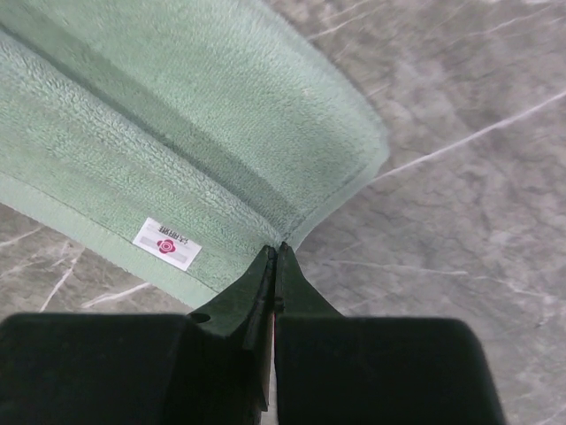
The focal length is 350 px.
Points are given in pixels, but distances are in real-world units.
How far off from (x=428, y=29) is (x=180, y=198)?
13.6 cm

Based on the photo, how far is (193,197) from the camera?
6.37 inches

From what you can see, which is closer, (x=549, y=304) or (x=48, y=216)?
(x=48, y=216)

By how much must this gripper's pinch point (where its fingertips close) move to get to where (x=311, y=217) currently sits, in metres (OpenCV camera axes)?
(0.017, -0.015, 0.031)

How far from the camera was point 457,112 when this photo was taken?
172mm

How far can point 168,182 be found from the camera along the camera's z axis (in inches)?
6.22

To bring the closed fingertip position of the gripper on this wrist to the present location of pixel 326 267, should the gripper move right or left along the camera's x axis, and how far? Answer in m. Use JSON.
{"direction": "right", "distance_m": 0.026}

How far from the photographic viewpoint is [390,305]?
8.56 inches

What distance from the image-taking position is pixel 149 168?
15.4 centimetres

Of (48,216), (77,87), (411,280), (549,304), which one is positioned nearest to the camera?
(77,87)

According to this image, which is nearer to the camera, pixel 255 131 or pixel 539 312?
pixel 255 131

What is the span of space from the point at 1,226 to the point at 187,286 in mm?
93

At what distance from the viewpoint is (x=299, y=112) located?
159mm

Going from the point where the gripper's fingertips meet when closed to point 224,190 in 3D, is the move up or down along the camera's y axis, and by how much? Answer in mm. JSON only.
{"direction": "up", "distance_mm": 28}

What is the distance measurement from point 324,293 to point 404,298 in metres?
0.05

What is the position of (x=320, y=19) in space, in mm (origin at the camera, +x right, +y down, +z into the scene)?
(13, -82, 148)

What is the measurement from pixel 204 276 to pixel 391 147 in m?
0.12

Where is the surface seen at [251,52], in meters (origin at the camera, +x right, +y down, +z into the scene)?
(-0.016, -0.067, 0.146)

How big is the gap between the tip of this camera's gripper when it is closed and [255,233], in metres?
0.03

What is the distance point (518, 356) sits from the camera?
253mm

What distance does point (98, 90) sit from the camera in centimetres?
14.5

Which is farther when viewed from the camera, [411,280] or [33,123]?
[411,280]

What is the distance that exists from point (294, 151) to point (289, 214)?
32mm

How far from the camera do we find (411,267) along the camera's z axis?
208 millimetres

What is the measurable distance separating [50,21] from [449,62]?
0.17m

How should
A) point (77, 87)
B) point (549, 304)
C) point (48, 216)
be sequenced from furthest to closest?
point (549, 304) → point (48, 216) → point (77, 87)

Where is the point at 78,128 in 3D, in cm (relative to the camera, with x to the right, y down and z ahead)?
(-8.9, -3.4, 14.5)
